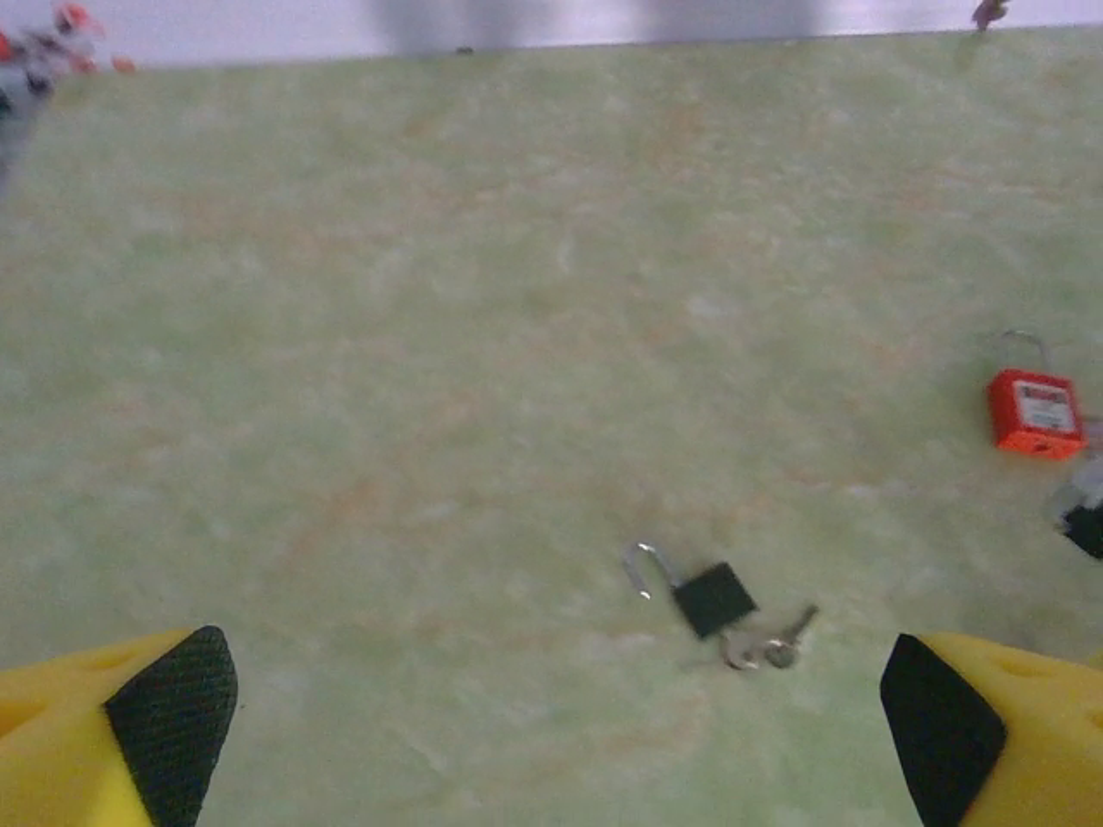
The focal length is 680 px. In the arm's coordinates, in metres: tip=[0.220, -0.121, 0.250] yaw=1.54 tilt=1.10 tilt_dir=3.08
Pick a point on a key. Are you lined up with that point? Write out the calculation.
Key: pixel (790, 636)
Going straight down, the gripper lands at: (521, 786)
Gap right in the image: about 0.128 m
Gap up in the image: about 0.068 m
Image right, in the arm's axes = (cos(yaw), sin(yaw)) = (cos(1.54), sin(1.54)) = (0.031, 1.000)
Image up, in the arm's axes = (-sin(yaw), cos(yaw)) = (-1.000, 0.031)
Move = gap right * image right + gap up * image up = 0.128 * (0.031, 1.000) + 0.068 * (-1.000, 0.031) = (-0.064, 0.130) m
New position = tip + move = (0.220, -0.121) + (-0.064, 0.130) = (0.156, 0.009) m
Length of the move = sqrt((-0.064)^2 + 0.130^2) = 0.145 m
Lined up (within 0.02 m)? 0.145 >= 0.02, so no
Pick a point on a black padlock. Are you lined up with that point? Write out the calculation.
Black padlock: pixel (714, 596)
Going straight down, the gripper lands at: (521, 786)
Gap right in the image: about 0.089 m
Gap up in the image: about 0.083 m
Image right, in the arm's axes = (cos(yaw), sin(yaw)) = (cos(1.54), sin(1.54)) = (0.031, 1.000)
Image up, in the arm's axes = (-sin(yaw), cos(yaw)) = (-1.000, 0.031)
Move = gap right * image right + gap up * image up = 0.089 * (0.031, 1.000) + 0.083 * (-1.000, 0.031) = (-0.080, 0.092) m
New position = tip + move = (0.220, -0.121) + (-0.080, 0.092) = (0.140, -0.029) m
Length of the move = sqrt((-0.080)^2 + 0.092^2) = 0.122 m
Lined up (within 0.02 m)? 0.122 >= 0.02, so no
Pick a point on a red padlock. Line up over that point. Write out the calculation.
Red padlock: pixel (1034, 414)
Going straight down, the gripper lands at: (521, 786)
Gap right in the image: about 0.281 m
Gap up in the image: about 0.189 m
Image right, in the arm's axes = (cos(yaw), sin(yaw)) = (cos(1.54), sin(1.54)) = (0.031, 1.000)
Image up, in the arm's axes = (-sin(yaw), cos(yaw)) = (-1.000, 0.031)
Move = gap right * image right + gap up * image up = 0.281 * (0.031, 1.000) + 0.189 * (-1.000, 0.031) = (-0.180, 0.287) m
New position = tip + move = (0.220, -0.121) + (-0.180, 0.287) = (0.040, 0.166) m
Length of the move = sqrt((-0.180)^2 + 0.287^2) = 0.339 m
Lined up before the move (within 0.02 m)? 0.339 >= 0.02, so no
